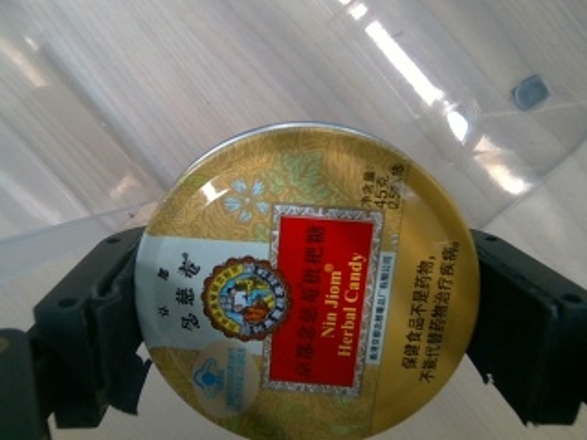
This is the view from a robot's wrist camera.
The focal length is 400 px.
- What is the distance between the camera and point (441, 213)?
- Approx. 3 inches.
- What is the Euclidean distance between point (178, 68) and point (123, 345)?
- Approx. 4 inches.
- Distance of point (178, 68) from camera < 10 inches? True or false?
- True.
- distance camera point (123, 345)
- Approx. 3 inches.
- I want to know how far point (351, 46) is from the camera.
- Approx. 6 inches.
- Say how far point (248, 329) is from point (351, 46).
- Approx. 4 inches.
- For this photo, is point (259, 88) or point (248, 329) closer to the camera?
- Point (248, 329).
